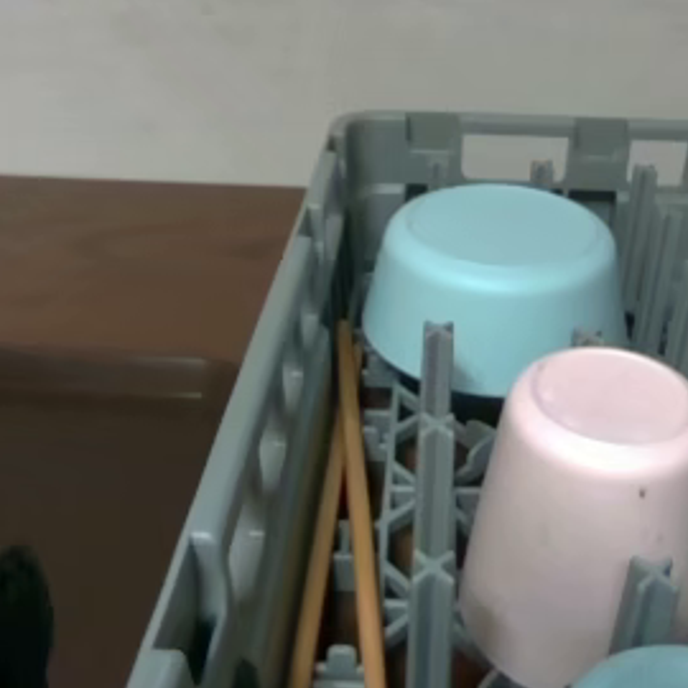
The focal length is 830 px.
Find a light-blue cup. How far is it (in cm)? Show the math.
Position in the image: (493, 268)
Edge pixels: (370, 290), (617, 290)
Apparent size = 617 - 370 = 247 px
Physical size ~ 10.1 cm
Distance from the camera = focal length * physical size / apparent size = 830 * 10.1 / 247 = 33.9 cm
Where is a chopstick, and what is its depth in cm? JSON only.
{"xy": [370, 605], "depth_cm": 26.8}
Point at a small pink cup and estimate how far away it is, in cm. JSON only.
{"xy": [602, 454], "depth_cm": 20.8}
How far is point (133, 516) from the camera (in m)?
0.33
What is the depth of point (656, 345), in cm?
41.9
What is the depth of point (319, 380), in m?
0.32
